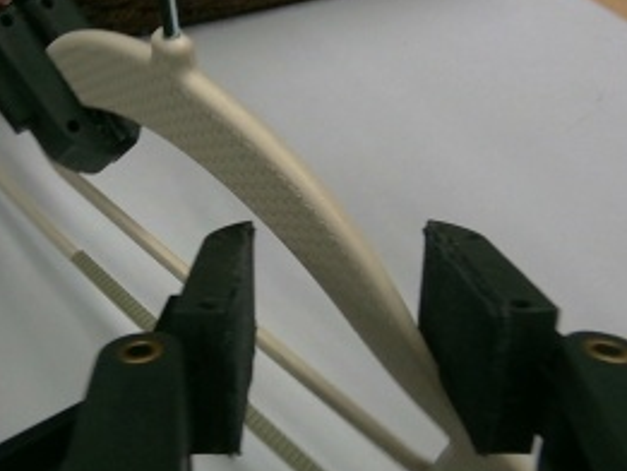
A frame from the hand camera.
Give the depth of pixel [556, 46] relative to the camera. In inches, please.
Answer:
Around 14.7in.
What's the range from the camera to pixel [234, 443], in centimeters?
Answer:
7.7cm from the camera.
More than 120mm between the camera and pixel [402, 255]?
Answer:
Yes.
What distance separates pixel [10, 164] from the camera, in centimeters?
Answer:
Close to 26.5cm.
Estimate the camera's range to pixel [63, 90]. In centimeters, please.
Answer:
Maybe 12.7cm.
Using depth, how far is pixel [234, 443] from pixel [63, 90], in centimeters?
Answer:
It's about 9.8cm.
